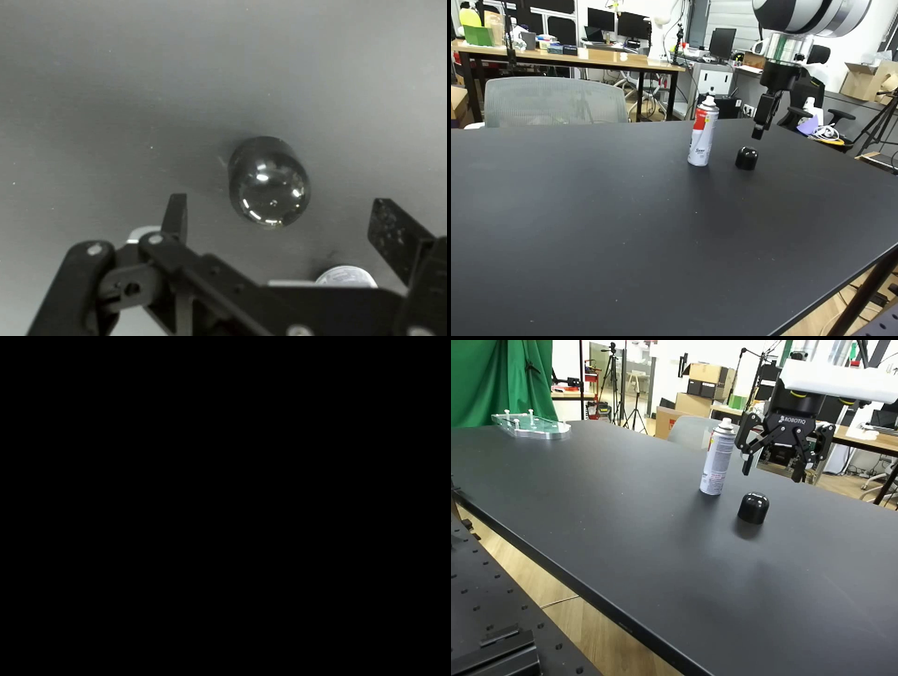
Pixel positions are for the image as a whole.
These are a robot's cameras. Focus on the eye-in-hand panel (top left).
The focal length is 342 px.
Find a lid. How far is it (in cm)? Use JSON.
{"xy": [269, 184], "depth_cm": 20.9}
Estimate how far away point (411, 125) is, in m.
0.24
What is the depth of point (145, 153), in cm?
25.1
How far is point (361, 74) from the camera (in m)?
0.23
